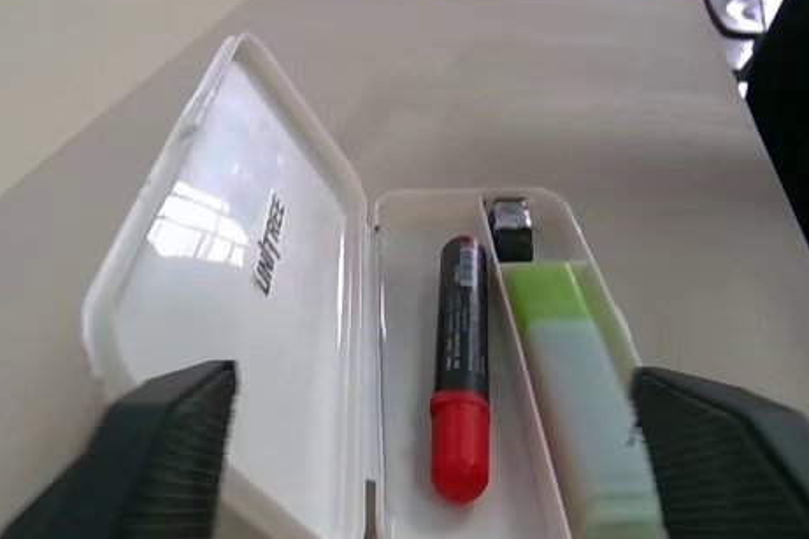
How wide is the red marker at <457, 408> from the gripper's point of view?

About 0.016m, judging by the image.

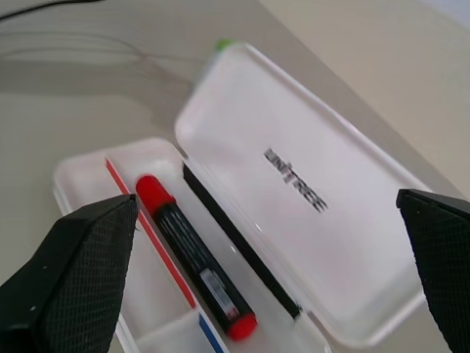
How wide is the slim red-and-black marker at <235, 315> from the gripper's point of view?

About 0.018m, judging by the image.

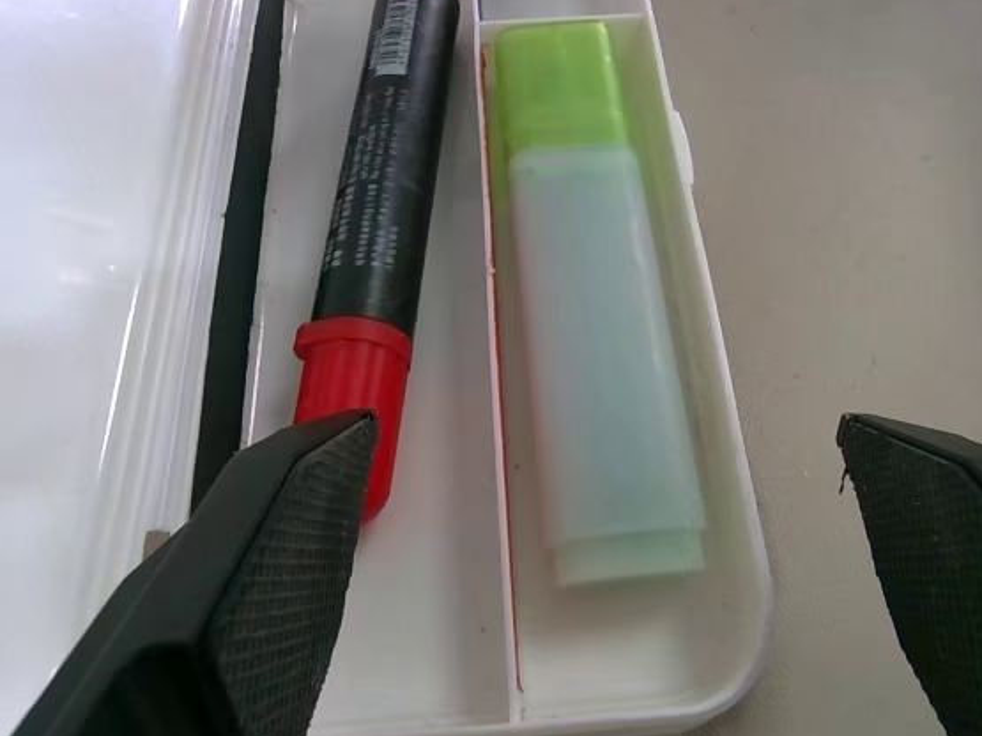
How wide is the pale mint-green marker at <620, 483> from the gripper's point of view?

About 0.025m, judging by the image.

